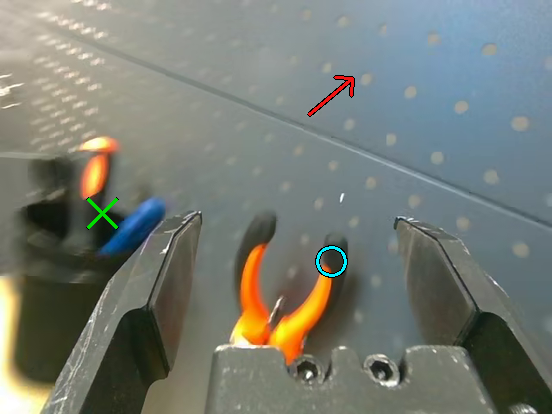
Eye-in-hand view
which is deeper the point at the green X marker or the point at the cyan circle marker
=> The point at the green X marker
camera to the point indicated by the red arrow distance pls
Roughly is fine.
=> 19 cm
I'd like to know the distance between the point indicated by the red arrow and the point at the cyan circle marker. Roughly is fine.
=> 10 cm
